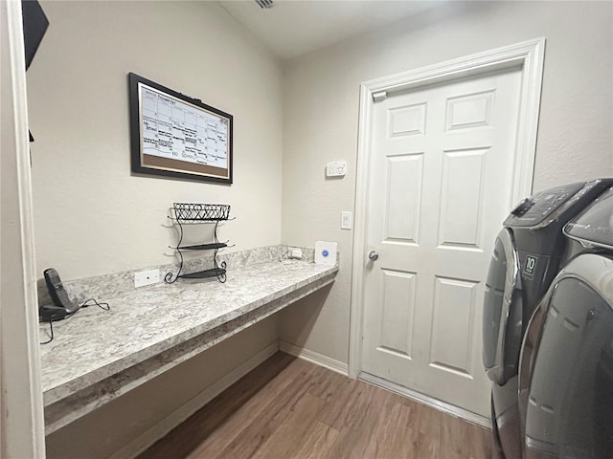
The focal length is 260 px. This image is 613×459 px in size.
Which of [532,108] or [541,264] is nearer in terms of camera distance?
[541,264]

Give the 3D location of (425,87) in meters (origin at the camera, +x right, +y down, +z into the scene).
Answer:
(0.76, -0.91, 1.63)

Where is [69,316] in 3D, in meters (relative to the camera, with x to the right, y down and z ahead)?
(-0.88, 0.32, 0.95)

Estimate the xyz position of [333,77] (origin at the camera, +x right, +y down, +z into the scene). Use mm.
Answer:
(203, -1128, 1896)

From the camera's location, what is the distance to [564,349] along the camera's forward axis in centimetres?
45

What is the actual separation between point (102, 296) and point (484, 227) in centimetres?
202

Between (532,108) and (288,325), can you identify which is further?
(288,325)

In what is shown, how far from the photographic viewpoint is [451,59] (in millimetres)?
1509

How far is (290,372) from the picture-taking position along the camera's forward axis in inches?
77.6

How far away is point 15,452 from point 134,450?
1.23 meters

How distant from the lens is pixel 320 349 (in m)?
2.07

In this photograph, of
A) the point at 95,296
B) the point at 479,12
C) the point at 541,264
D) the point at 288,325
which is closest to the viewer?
the point at 541,264

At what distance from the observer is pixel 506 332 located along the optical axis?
0.80 meters

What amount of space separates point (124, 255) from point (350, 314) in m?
1.48

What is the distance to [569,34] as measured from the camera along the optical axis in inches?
48.6

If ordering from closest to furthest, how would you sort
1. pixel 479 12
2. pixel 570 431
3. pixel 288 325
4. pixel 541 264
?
pixel 570 431
pixel 541 264
pixel 479 12
pixel 288 325

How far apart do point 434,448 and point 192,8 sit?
9.03 ft

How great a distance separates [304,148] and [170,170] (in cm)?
105

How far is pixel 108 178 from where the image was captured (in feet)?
3.80

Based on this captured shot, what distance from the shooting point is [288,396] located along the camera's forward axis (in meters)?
1.71

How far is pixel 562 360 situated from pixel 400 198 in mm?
1384

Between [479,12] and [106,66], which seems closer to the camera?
[106,66]

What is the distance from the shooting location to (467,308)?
5.16ft
